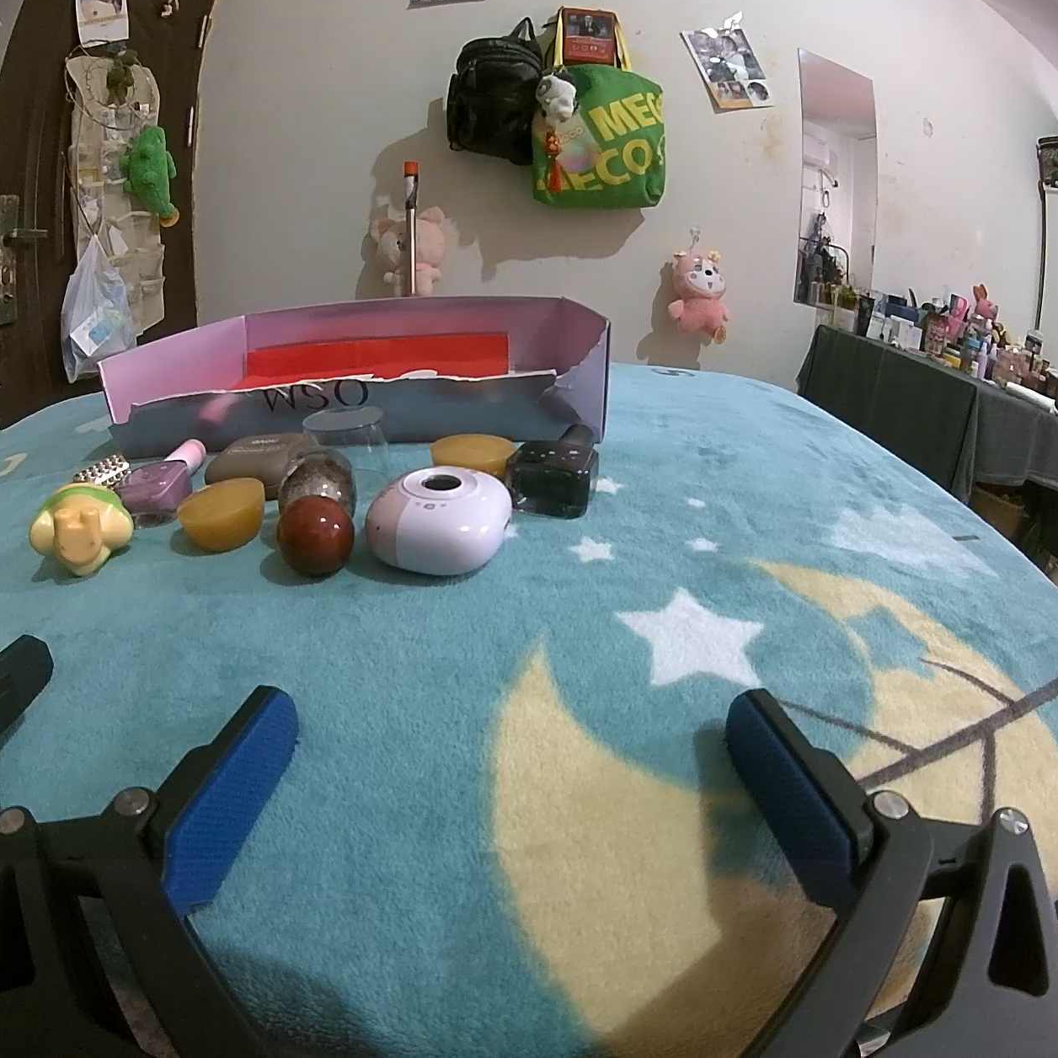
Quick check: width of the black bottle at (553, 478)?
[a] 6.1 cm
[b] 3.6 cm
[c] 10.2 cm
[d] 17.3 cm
b
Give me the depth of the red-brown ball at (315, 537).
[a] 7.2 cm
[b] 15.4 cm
b
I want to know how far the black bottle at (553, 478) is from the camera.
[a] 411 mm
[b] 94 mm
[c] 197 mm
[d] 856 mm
c
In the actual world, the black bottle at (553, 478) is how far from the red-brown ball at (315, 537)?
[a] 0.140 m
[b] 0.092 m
b
